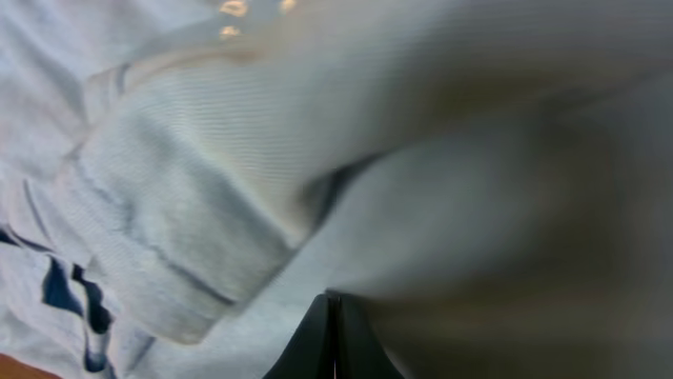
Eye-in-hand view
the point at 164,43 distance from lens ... 0.125 m
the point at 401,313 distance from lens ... 0.091 m
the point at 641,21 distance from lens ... 0.074 m
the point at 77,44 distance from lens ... 0.147 m
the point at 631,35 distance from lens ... 0.073 m
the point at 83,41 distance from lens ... 0.144 m
